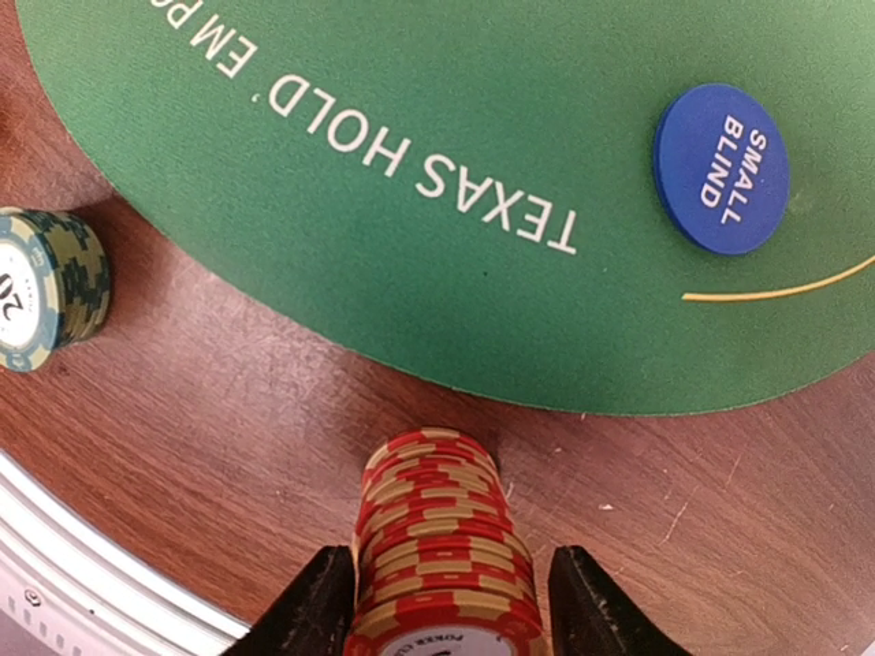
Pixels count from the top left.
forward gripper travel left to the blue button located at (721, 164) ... 2 in.
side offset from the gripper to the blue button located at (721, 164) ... Right: 3 in.
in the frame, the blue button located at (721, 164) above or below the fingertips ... Above.
